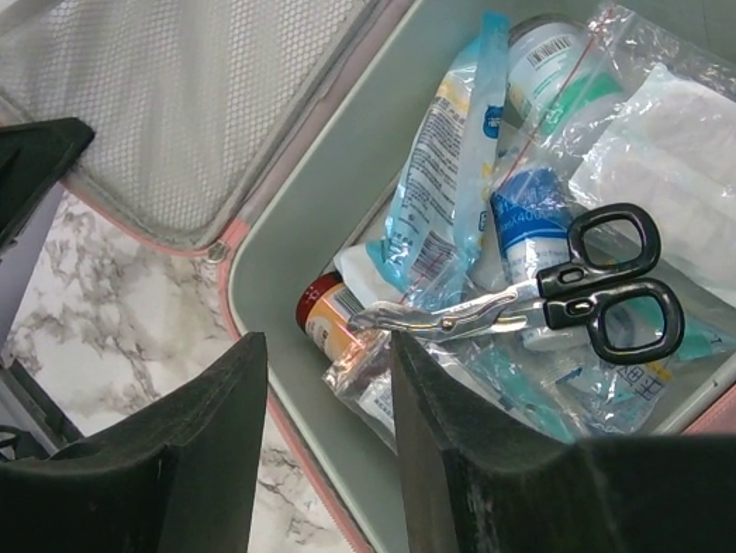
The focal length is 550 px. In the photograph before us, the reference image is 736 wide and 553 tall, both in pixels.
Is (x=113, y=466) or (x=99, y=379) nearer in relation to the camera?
(x=113, y=466)

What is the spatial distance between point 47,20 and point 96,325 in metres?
0.34

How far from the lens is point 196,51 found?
0.30 meters

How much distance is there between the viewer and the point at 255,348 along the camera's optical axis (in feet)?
0.43

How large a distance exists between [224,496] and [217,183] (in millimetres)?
233

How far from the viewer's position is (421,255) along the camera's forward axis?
9.95 inches

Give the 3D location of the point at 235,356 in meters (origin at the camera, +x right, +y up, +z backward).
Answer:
(-0.030, -0.018, -0.123)

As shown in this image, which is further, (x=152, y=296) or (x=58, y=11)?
(x=152, y=296)

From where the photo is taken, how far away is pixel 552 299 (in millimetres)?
206

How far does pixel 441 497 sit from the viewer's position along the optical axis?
6.4cm

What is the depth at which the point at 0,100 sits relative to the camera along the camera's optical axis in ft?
0.94

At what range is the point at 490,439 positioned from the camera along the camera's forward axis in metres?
0.08

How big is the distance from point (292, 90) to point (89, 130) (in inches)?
4.45

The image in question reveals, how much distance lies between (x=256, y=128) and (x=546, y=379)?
0.20 meters

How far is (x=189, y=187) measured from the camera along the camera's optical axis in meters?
0.30

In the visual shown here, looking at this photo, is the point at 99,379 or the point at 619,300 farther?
the point at 99,379

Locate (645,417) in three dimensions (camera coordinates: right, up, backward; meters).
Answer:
(0.107, -0.054, -0.216)

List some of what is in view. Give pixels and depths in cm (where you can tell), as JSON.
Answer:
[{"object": "gauze packet", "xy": [698, 199]}, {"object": "orange bottle", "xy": [332, 314], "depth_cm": 29.0}, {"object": "blue-and-white tube pack", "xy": [438, 185]}]
